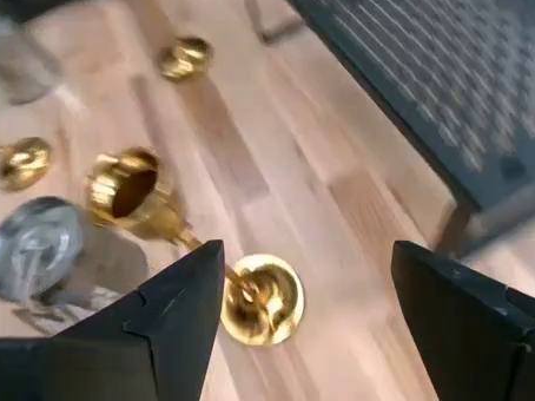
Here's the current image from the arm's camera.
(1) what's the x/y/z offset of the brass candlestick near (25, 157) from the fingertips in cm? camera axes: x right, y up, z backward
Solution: -28.8, 5.3, -30.1
